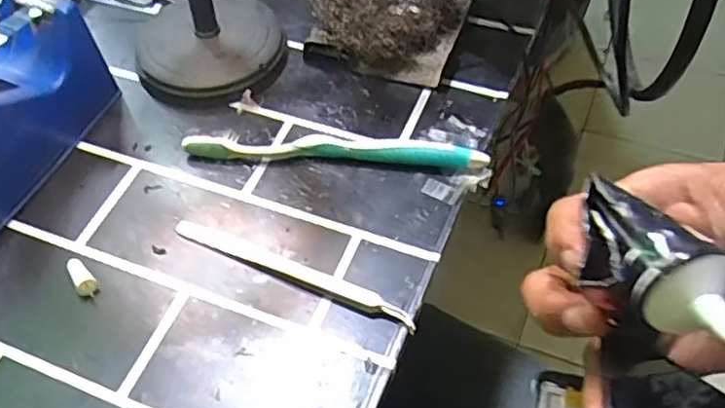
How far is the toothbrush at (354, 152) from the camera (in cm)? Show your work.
Edge pixels: (181, 143), (489, 156)
Actual span across the view ≈ 19.1 cm
Apparent span = sqrt((489 - 181)^2 + (156 - 143)^2) = 308 px
Focal length ≈ 630 px
Distance from the camera = focal length * actual span / apparent span = 630 * 19.1 / 308 = 39.1 cm
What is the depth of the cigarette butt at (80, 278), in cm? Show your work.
Edge pixels: (73, 257), (92, 298)
Actual span across the view ≈ 2.5 cm
Apparent span = sqrt((92 - 73)^2 + (298 - 257)^2) = 45 px
Distance from the camera = focal length * actual span / apparent span = 630 * 2.5 / 45 = 35.0 cm
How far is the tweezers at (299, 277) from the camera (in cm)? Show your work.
Edge pixels: (177, 224), (413, 322)
Actual span across the view ≈ 14.2 cm
Apparent span = sqrt((413 - 177)^2 + (322 - 224)^2) = 256 px
Distance from the camera = focal length * actual span / apparent span = 630 * 14.2 / 256 = 34.9 cm
